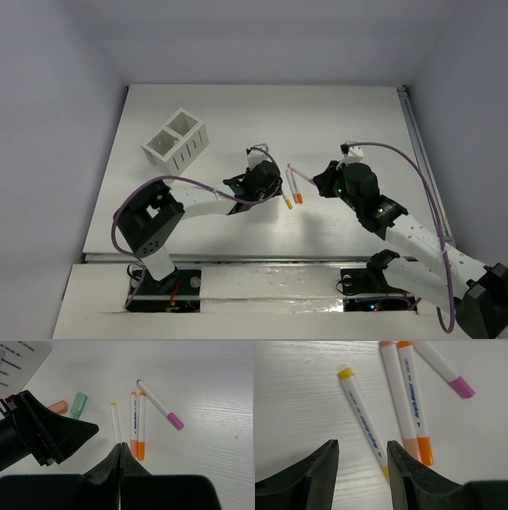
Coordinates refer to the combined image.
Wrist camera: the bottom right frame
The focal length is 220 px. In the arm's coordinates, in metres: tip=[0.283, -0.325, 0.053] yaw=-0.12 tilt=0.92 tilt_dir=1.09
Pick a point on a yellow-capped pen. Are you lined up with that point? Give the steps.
Yellow-capped pen: at (363, 423)
Where the gripper would land if lowered vertically: (342, 437)
Gap right in the picture: about 0.018 m
Gap up in the picture: about 0.011 m
Picture right, in the arm's axes = (cos(yaw), sin(yaw)) = (cos(-0.12), sin(-0.12)) = (0.993, -0.120)
Picture up, in the arm's axes = (-sin(yaw), cos(yaw)) = (0.120, 0.993)
Move = gap right * picture right + gap up * picture up = 0.018 * (0.993, -0.120) + 0.011 * (0.120, 0.993) = (0.019, 0.009) m
New position = tip + move = (0.283, -0.325) + (0.019, 0.009) = (0.302, -0.316) m
Length of the move = sqrt(0.019^2 + 0.009^2) = 0.021 m
Lined up (within 0.02 m)? 0.021 >= 0.02, so no
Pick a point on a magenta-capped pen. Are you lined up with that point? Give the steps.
Magenta-capped pen: at (428, 352)
Where the gripper would land if lowered vertically: (342, 437)
Gap right in the picture: about 0.082 m
Gap up in the picture: about 0.076 m
Picture right, in the arm's axes = (cos(yaw), sin(yaw)) = (cos(-0.12), sin(-0.12)) = (0.993, -0.120)
Picture up, in the arm's axes = (-sin(yaw), cos(yaw)) = (0.120, 0.993)
Move = gap right * picture right + gap up * picture up = 0.082 * (0.993, -0.120) + 0.076 * (0.120, 0.993) = (0.091, 0.066) m
New position = tip + move = (0.283, -0.325) + (0.091, 0.066) = (0.374, -0.259) m
Length of the move = sqrt(0.091^2 + 0.066^2) = 0.112 m
Lined up (within 0.02 m)? 0.112 >= 0.02, so no
